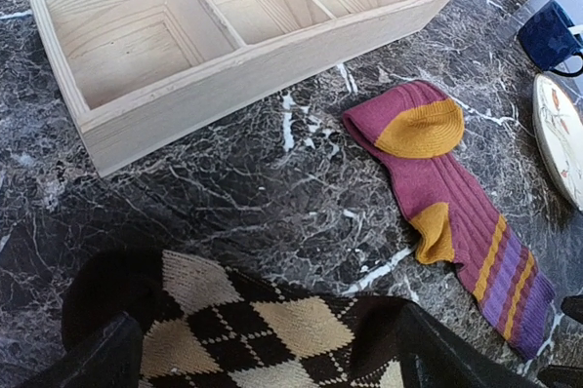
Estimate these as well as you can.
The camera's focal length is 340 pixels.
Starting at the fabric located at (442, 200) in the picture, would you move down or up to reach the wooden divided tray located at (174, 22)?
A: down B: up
B: up
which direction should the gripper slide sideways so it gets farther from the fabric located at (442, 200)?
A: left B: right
A: left
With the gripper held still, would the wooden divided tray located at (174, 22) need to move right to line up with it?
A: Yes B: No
A: Yes
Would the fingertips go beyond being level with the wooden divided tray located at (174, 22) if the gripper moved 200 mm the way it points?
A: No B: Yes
B: Yes
